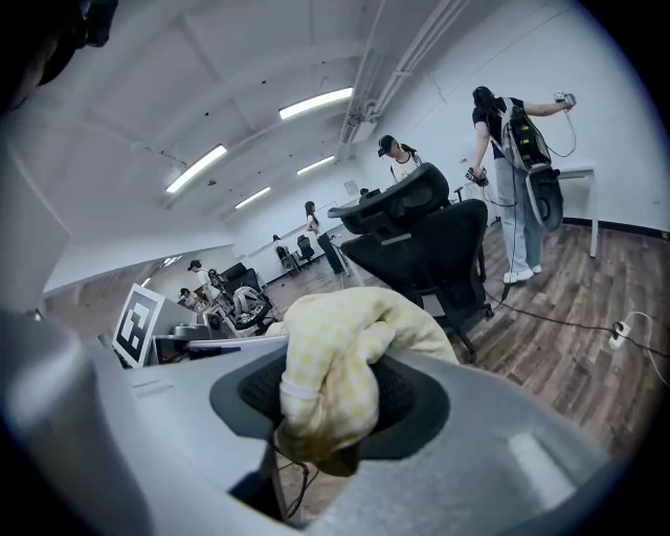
distance from camera to the chair near (424, 236) (feet): 1.4
distance camera to the spot at (312, 187) (feet): 16.4
the spot at (231, 307) depth value (feet): 6.3
farther object (the spot at (322, 165) | the spot at (420, 137)): spot at (322, 165)
the spot at (420, 194) or the spot at (385, 127) in front: spot at (420, 194)
depth of the spot at (306, 242) (feet): 17.1
